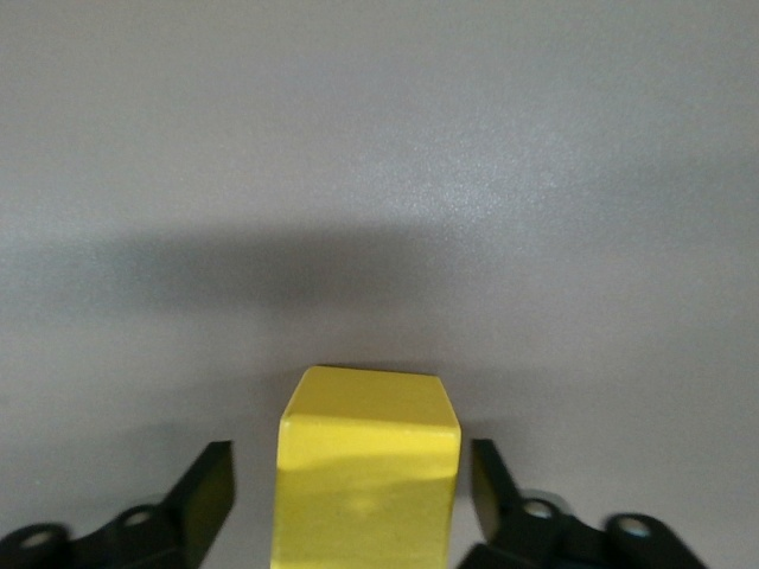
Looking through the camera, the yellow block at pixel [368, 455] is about 12.5 centimetres away.
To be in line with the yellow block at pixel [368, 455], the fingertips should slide 0.7 centimetres right.
